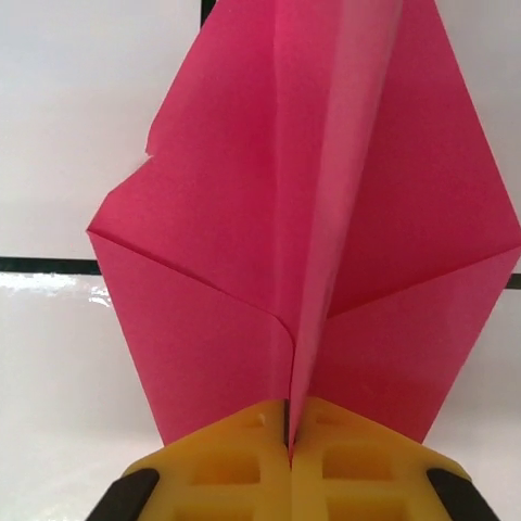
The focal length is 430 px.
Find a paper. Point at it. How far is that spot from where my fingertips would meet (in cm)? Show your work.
Where the fingertips would meet: pixel (290, 423), depth ≈ 9.3 cm
Paper: pixel (314, 238), depth ≈ 10.5 cm
Ahead = object depth - fingertip depth = 10.5 - 9.3 = 1.2 cm
Right of the fingertips ≈ 0.6 cm
Down from the fingertips ≈ -4.1 cm
Straight-line distance = sqrt(ahead^2 + right^2 + down^2) = sqrt(1.2^2 + 0.6^2 + (-4.1)^2) = 4.3 cm
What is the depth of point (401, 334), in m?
0.104
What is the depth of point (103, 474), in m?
0.110
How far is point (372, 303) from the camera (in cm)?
10.3
